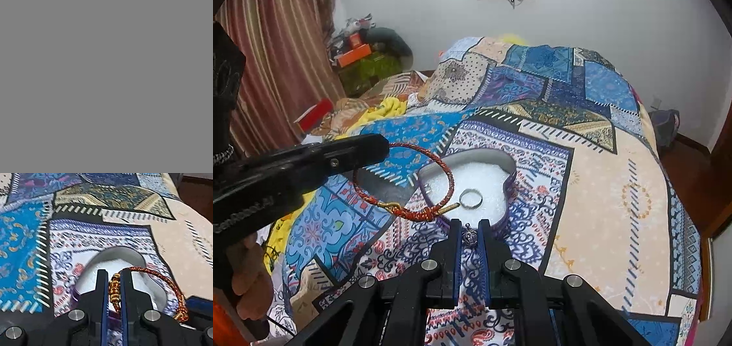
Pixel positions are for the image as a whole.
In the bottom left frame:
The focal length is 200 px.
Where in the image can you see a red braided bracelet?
[173,287]

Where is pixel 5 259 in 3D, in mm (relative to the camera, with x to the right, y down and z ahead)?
(-135, 3, 250)

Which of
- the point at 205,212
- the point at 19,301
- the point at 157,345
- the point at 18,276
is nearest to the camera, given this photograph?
the point at 157,345

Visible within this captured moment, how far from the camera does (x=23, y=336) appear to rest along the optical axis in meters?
0.071

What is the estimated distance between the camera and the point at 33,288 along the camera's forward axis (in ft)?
0.747

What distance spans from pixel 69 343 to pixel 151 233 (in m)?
0.294

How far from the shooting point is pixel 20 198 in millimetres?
432

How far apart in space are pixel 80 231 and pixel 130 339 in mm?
234

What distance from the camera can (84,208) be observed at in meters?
0.319

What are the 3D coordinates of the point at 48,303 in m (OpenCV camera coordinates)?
(-0.066, 0.051, 0.221)

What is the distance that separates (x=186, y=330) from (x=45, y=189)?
1.447 feet

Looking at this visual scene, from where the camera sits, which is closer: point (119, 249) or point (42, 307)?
point (42, 307)

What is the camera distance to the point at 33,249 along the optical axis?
0.262 m

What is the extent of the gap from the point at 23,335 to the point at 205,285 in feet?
0.934

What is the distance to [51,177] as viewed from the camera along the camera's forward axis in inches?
19.95

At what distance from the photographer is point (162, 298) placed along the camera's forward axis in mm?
227

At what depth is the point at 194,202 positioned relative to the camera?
173.7 centimetres

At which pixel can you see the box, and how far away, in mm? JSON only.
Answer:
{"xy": [115, 256], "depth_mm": 251}

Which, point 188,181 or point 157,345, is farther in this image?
point 188,181
